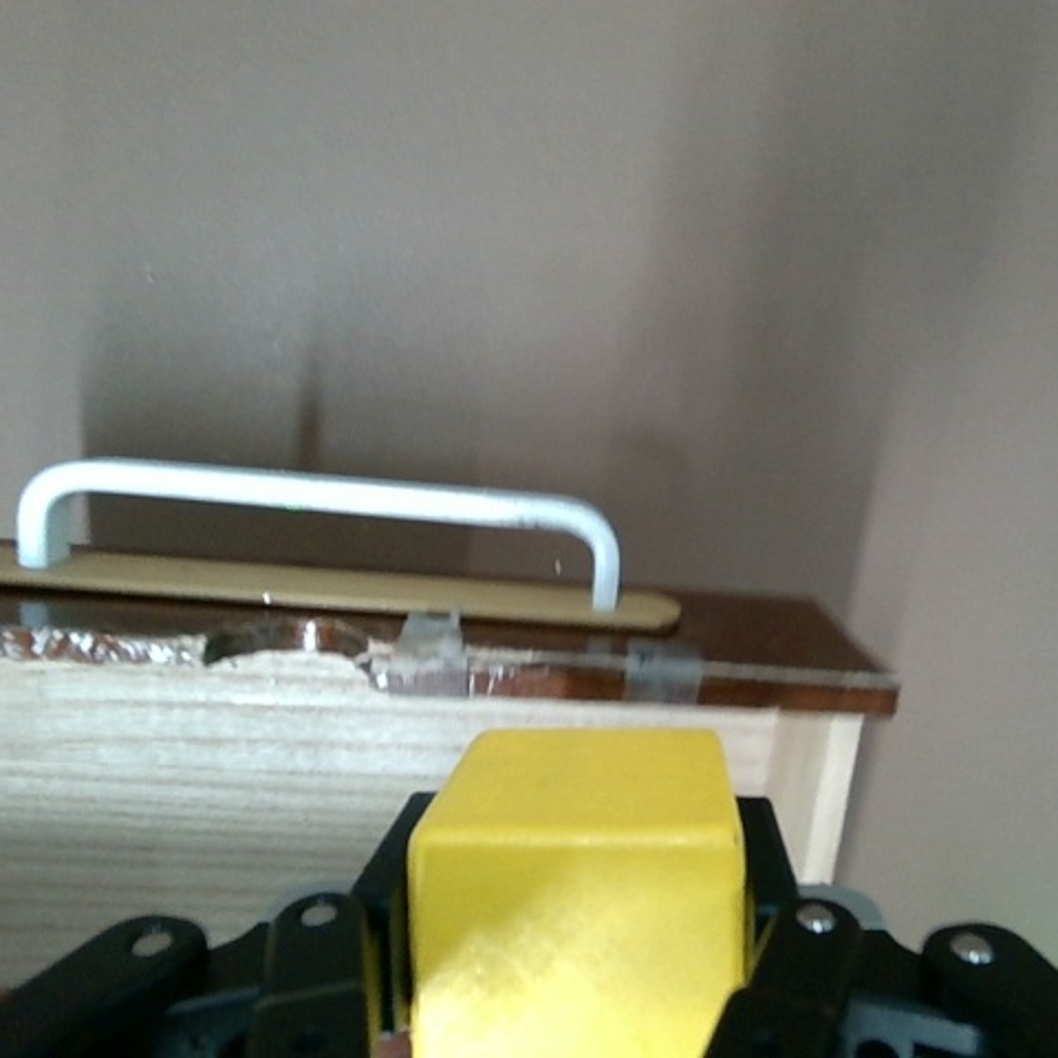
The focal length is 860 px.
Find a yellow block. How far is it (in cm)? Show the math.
Pixel: (574, 854)
Endpoints: (411, 893), (743, 893)
Size in pixels = 743 - 411 = 332 px
Real size ~ 4.8 cm
Depth = focal length * real size / size in pixels = 860 * 4.8 / 332 = 12.4 cm
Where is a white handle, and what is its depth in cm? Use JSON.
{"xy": [408, 501], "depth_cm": 24.3}
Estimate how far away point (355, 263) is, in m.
0.362
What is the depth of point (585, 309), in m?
0.378
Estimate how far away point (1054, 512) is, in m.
0.432
